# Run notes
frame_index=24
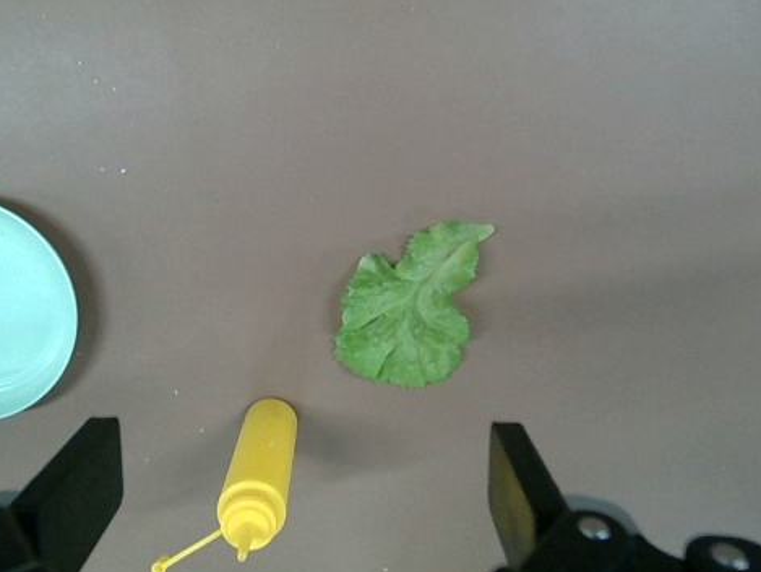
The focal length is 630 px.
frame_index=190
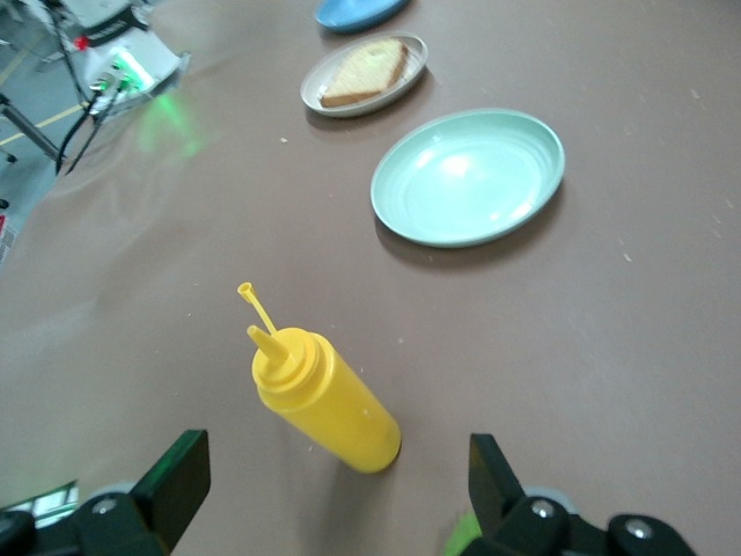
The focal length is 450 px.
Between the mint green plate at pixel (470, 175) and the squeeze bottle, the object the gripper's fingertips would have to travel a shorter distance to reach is the squeeze bottle.
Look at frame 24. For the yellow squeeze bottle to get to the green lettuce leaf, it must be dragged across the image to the right.
